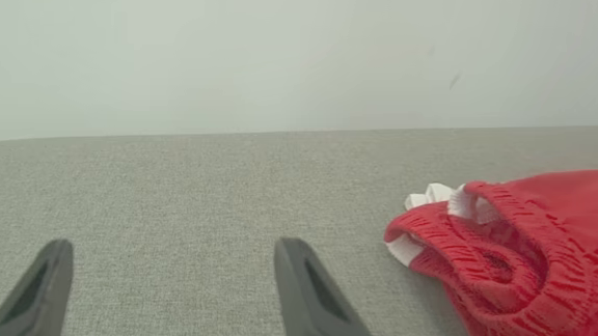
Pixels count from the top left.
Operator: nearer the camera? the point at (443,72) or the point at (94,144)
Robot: Of the point at (443,72) and the point at (94,144), the one in front from the camera's view is the point at (94,144).
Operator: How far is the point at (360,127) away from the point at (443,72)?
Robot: Measured point to point, the point at (360,127) and the point at (443,72) are 112 millimetres apart.
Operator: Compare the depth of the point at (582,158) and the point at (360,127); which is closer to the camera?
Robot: Between the point at (582,158) and the point at (360,127), the one closer to the camera is the point at (582,158).
